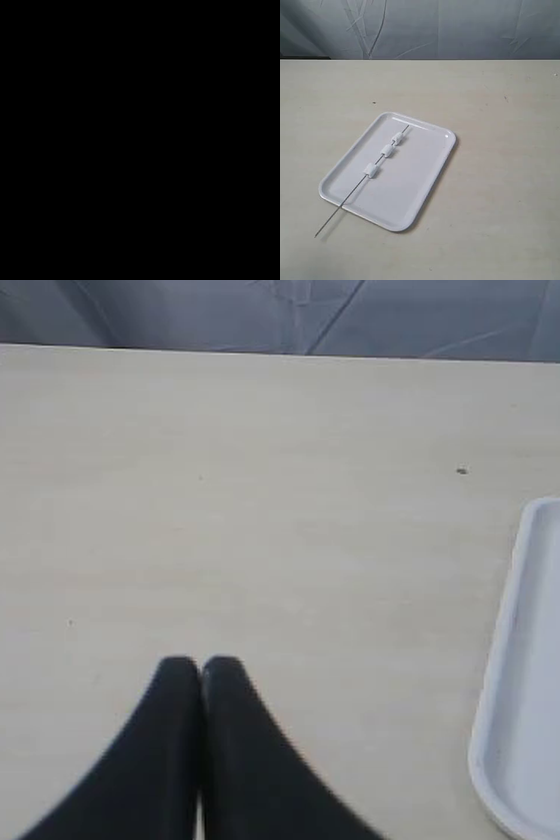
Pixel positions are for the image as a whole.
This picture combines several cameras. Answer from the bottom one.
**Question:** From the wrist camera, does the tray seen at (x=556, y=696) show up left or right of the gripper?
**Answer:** Right

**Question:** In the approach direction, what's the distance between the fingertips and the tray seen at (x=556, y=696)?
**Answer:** 18.8 cm

